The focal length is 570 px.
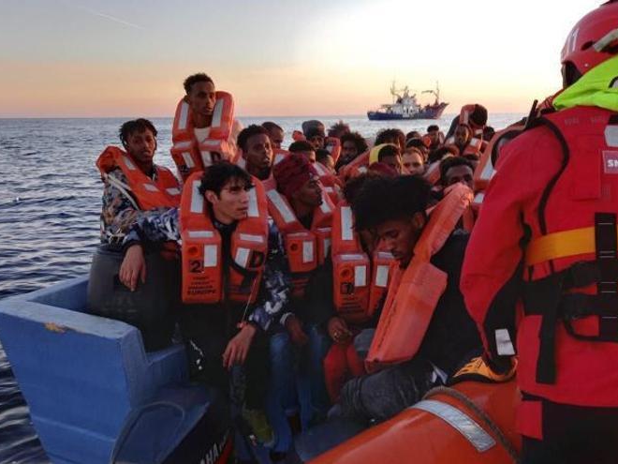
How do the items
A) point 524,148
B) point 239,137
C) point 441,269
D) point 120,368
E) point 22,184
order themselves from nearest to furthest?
point 524,148 → point 441,269 → point 120,368 → point 239,137 → point 22,184

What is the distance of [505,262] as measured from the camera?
4.67 ft

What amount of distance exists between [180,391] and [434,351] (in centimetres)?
133

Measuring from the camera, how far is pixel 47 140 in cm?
5379

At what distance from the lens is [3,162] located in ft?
92.8

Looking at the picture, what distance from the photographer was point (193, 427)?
104 inches

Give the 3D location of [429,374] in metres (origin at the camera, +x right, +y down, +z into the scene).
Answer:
(0.48, 0.57, 2.27)

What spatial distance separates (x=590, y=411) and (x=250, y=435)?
2.17 meters

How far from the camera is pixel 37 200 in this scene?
16.2 meters

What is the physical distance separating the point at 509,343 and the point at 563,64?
79cm

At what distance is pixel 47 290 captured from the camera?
11.0 ft

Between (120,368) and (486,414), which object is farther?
(120,368)

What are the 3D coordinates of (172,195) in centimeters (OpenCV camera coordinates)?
(-96, -26, 411)

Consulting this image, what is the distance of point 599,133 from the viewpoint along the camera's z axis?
1319 millimetres

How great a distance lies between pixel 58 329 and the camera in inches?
112

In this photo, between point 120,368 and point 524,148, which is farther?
point 120,368

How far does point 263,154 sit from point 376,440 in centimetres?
285

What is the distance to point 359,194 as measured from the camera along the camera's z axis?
2320 millimetres

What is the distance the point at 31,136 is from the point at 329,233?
65.9 meters

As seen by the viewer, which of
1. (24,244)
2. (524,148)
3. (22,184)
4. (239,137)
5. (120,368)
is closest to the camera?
(524,148)

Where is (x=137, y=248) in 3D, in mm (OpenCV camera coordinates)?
(-882, 87, 3010)

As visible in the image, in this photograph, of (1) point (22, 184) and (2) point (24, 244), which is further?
(1) point (22, 184)

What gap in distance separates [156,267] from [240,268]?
0.45 m
